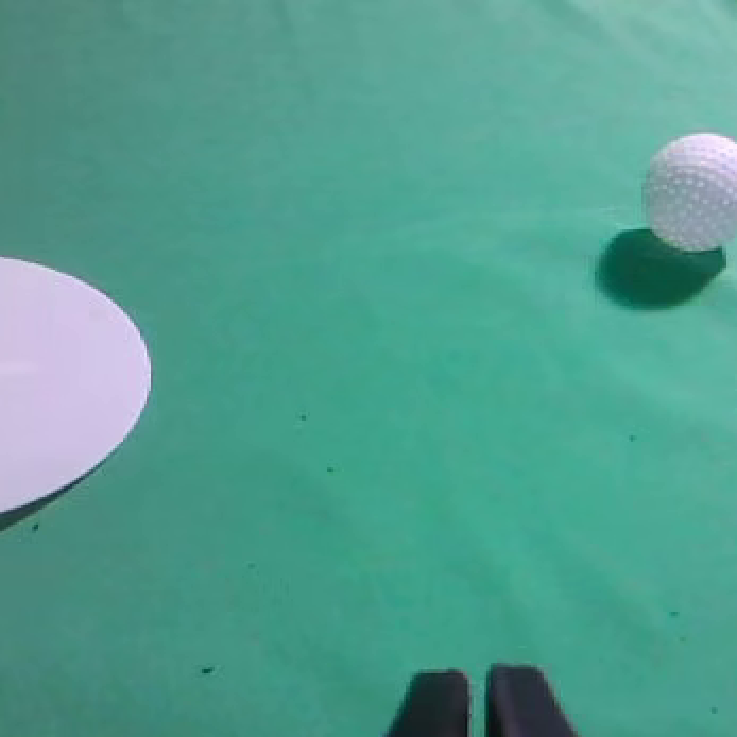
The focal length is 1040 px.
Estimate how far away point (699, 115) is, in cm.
44.5
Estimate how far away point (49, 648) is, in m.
0.26
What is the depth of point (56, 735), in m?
0.24
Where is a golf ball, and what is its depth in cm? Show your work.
Pixel: (701, 192)
Opposite edges: (701, 134), (701, 251)
Apparent size = 251 − 134 = 117 px
Real size ≈ 3.8 cm
Distance from the camera = focal length × real size ÷ apparent size = 1040 × 3.8 ÷ 117 = 33.8 cm
